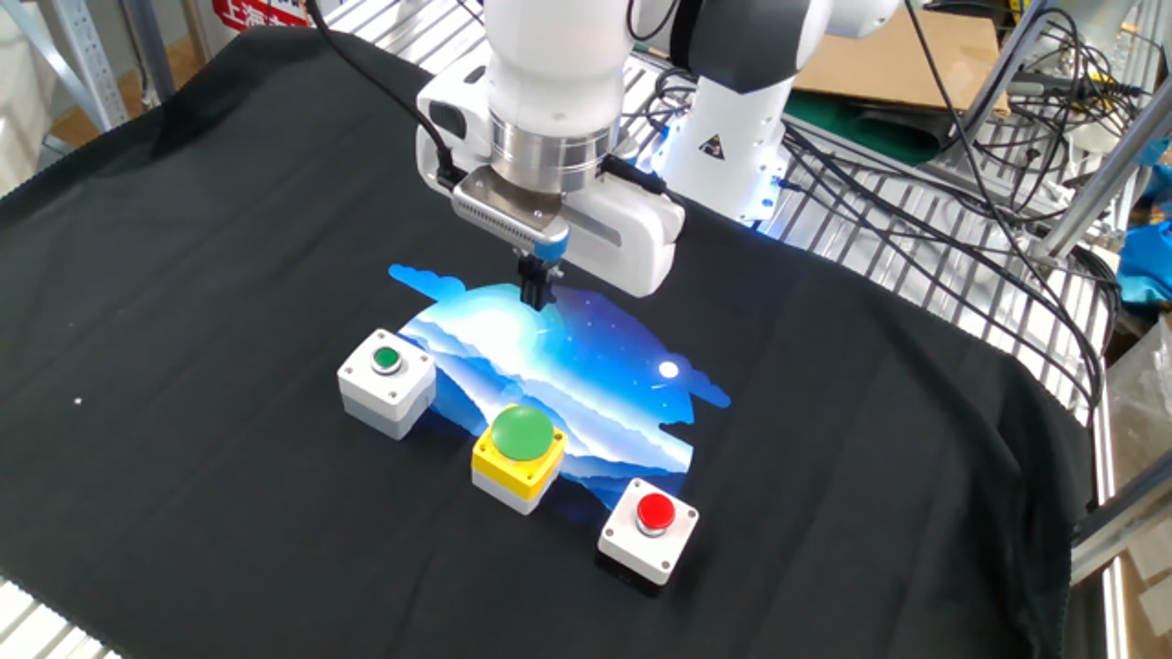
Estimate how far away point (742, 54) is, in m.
0.472
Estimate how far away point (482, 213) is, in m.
0.608
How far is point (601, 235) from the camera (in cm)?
55.8
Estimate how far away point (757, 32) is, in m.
0.460
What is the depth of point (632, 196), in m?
0.535
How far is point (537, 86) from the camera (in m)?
0.464
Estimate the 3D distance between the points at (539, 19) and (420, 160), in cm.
20.1
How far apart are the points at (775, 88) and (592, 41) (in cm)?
58.8
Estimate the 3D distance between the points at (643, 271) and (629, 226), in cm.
3.7
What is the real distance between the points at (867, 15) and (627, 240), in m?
0.477
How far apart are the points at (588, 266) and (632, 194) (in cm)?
7.1
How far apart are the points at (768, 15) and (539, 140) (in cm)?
14.6
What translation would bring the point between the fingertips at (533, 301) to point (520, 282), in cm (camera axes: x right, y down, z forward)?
-0.9, -1.4, -2.4
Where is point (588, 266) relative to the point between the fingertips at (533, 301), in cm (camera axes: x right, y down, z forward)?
4.5, -2.1, -10.0
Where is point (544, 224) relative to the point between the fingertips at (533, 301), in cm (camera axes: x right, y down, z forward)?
1.4, -5.0, -10.5
